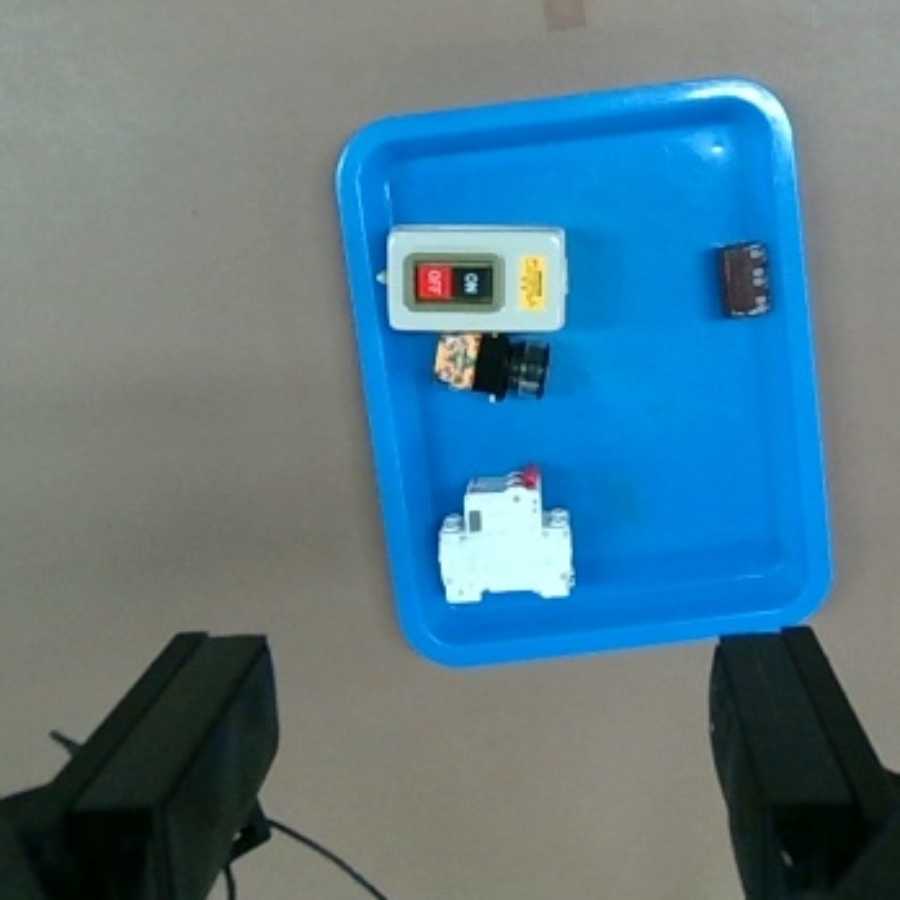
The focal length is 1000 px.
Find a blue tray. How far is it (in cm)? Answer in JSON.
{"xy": [671, 426], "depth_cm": 62.1}
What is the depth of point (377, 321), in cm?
58.1
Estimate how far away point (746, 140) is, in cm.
59.2
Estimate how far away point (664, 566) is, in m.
0.633
